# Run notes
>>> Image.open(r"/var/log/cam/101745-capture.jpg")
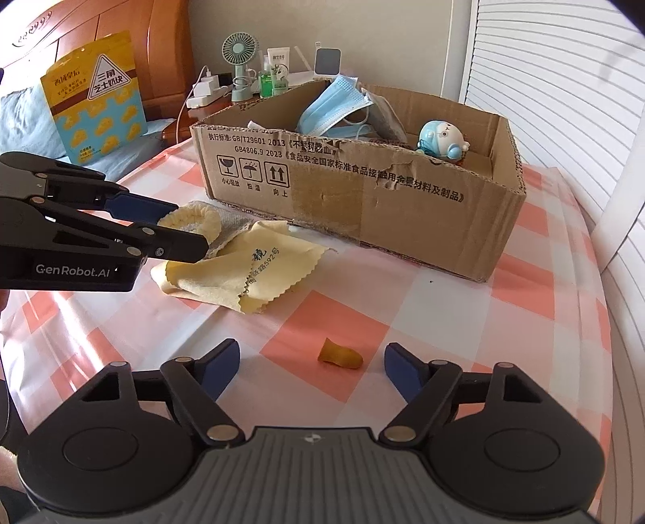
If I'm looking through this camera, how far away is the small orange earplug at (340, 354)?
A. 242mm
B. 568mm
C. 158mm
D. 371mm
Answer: C. 158mm
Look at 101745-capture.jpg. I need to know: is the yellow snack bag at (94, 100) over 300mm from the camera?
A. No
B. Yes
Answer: B. Yes
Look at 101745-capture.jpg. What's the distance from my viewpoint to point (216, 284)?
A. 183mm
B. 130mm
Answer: A. 183mm
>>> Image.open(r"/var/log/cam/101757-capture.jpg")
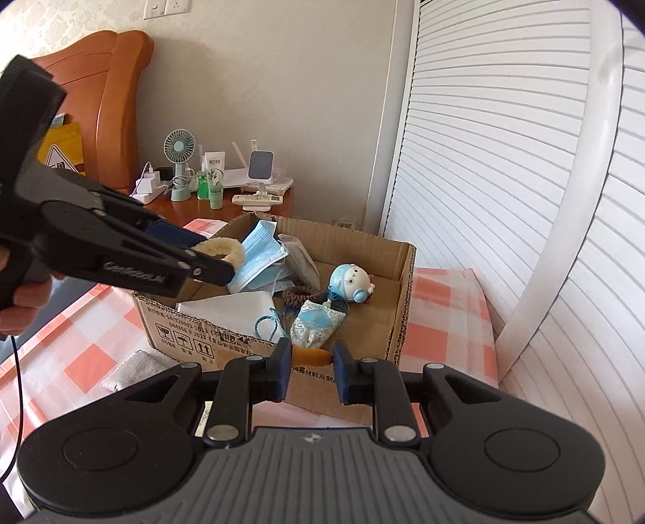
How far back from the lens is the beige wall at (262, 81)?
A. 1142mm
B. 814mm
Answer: B. 814mm
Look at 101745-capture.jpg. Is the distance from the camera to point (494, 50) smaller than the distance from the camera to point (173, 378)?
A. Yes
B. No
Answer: B. No
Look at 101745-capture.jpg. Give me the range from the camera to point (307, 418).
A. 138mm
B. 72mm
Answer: A. 138mm
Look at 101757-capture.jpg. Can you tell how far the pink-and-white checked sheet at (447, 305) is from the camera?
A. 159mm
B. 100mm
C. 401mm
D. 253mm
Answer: C. 401mm
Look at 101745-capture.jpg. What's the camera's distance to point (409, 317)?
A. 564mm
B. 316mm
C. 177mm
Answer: C. 177mm
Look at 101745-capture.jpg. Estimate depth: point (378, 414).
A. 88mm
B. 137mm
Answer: B. 137mm
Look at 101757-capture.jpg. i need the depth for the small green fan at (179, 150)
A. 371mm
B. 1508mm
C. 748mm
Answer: C. 748mm
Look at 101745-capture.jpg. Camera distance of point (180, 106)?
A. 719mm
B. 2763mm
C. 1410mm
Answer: A. 719mm
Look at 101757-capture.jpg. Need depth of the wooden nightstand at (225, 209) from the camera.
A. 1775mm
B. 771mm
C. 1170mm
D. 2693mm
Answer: B. 771mm
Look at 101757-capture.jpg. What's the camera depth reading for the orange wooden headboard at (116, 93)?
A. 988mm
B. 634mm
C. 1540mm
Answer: B. 634mm
